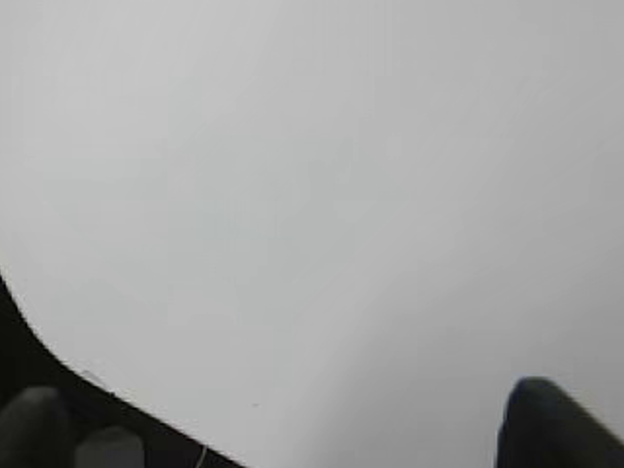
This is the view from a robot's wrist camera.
Say the depth of point (170, 59).

26.5 cm

Say the depth of point (455, 211).

26.5 cm

Say the depth of point (12, 256).

26.3 cm

Say the depth of point (147, 22).

26.5 cm

Say the depth of point (268, 414).

26.2 cm

Say the depth of point (217, 43).

26.5 cm

